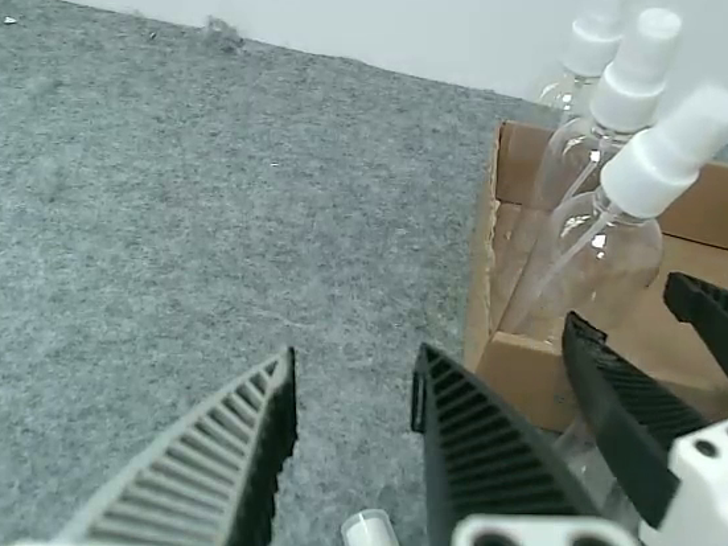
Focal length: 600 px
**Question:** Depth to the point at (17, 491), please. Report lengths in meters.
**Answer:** 0.215 meters.

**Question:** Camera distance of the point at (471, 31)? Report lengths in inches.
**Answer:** Estimated at 16.2 inches.

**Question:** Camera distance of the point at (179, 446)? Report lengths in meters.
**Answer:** I'd say 0.096 meters.

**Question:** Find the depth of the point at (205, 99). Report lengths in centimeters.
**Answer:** Approximately 38.7 centimeters.

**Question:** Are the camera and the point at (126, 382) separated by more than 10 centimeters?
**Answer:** yep

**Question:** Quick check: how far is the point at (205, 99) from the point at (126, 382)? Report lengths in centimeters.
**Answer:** Best guess: 21.1 centimeters.

